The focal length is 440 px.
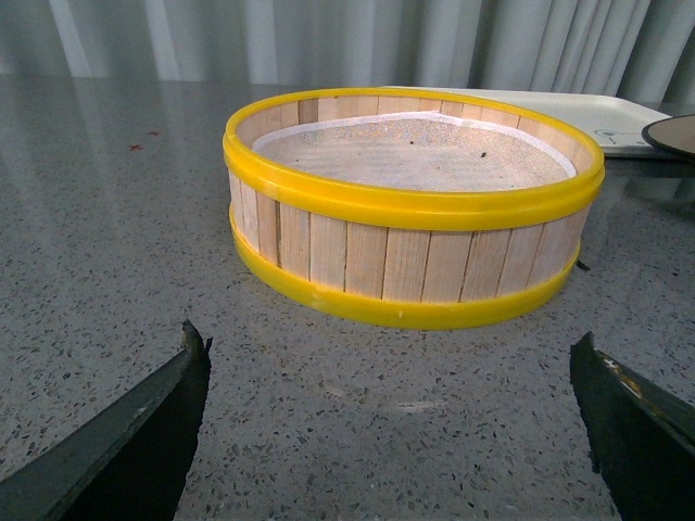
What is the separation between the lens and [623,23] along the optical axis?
655 millimetres

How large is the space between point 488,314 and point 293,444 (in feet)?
0.349

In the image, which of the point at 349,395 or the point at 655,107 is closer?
the point at 349,395

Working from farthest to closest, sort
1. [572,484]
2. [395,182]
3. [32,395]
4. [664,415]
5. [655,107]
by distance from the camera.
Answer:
[655,107]
[395,182]
[32,395]
[572,484]
[664,415]

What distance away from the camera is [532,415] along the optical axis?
0.530 ft

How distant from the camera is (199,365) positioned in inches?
3.60

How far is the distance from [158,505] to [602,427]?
88 millimetres

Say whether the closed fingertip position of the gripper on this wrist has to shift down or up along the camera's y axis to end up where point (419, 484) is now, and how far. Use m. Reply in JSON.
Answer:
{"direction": "down", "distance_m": 0.048}

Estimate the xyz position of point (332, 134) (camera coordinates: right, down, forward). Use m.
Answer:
(-0.011, -0.106, 0.345)

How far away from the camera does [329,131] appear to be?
13.54 inches

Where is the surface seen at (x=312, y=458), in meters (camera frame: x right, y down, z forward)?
(-0.012, 0.064, 0.144)

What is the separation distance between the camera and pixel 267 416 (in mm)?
157

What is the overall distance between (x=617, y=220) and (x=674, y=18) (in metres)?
0.590

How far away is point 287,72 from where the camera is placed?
0.702 meters

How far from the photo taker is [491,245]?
18.1 cm

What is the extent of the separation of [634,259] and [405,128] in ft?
0.629

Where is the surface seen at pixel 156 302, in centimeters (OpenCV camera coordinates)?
(-9.2, 1.7, 20.9)

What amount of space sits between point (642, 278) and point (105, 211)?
13.22 inches

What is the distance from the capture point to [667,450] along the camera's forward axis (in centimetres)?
7.3

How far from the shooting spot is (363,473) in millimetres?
140

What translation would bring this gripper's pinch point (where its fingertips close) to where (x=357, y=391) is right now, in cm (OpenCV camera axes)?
(-0.5, 2.7, 6.7)

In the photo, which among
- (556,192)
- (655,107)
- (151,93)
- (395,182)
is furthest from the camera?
(655,107)

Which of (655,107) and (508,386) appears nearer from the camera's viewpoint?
(508,386)

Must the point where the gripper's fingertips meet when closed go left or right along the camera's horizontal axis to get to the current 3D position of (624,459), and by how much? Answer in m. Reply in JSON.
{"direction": "right", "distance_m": 0.045}

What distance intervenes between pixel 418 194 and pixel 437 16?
62.1 cm

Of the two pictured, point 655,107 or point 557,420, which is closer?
point 557,420

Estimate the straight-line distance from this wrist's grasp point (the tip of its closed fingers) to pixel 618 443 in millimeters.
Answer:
49
